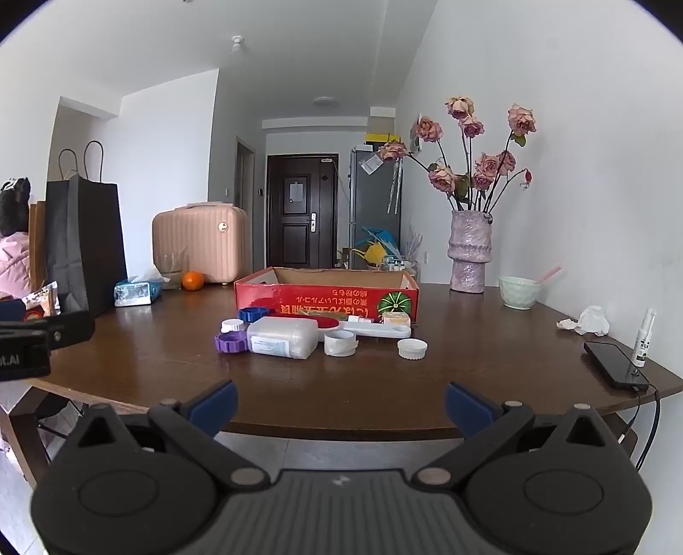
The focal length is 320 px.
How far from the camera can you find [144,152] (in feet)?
8.779

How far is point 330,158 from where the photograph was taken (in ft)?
15.764

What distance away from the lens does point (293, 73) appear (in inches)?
109.34

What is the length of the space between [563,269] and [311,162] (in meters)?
4.861

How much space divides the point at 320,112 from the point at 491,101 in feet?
12.644

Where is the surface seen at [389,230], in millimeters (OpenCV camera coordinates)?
(509, -863, 3414)

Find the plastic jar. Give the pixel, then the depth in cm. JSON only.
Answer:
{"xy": [283, 338], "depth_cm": 40.7}

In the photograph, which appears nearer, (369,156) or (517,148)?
(517,148)

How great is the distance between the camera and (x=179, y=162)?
2726mm

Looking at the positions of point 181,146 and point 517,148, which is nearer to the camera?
point 517,148

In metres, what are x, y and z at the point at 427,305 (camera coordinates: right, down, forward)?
(0.195, -0.006, 0.719)

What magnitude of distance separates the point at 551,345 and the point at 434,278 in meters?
1.613

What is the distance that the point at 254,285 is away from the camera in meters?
0.554

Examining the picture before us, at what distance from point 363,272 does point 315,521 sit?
72.6 cm

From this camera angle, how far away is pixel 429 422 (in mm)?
276

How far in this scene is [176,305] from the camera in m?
0.671

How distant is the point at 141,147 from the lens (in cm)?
266.0
